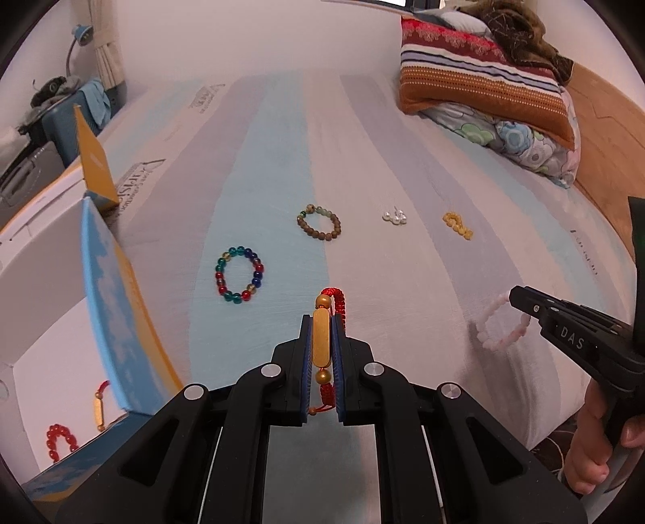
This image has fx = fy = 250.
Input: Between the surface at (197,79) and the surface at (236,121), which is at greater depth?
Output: the surface at (197,79)
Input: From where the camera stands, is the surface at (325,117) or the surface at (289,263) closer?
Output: the surface at (289,263)
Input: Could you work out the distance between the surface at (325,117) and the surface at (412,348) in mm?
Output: about 631 mm
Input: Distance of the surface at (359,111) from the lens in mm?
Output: about 664 mm
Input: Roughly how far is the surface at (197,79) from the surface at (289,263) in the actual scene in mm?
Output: about 1112 mm
